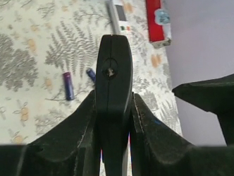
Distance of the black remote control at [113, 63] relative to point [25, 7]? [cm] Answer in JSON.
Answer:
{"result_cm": 32.4}
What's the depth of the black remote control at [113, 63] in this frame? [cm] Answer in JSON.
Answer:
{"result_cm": 10.1}
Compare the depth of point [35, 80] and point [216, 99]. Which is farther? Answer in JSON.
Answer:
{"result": "point [35, 80]"}
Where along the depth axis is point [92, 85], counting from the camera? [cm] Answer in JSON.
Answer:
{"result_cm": 48.1}
